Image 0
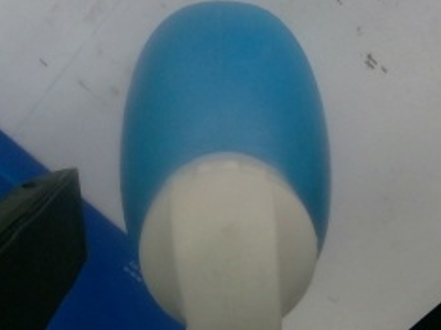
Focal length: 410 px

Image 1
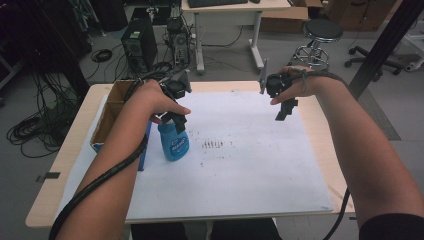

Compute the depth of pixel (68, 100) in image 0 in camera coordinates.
Approximately 25.3 cm.
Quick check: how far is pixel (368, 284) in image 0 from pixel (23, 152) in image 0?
~24.8 cm
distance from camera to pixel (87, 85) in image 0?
25.1 cm.
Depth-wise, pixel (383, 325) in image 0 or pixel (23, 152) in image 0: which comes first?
It looks like pixel (23, 152) in image 0 is nearer.
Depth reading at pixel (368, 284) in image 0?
It's about 28.7 cm away.
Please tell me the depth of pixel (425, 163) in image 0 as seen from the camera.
Somewhere near 26.4 cm.
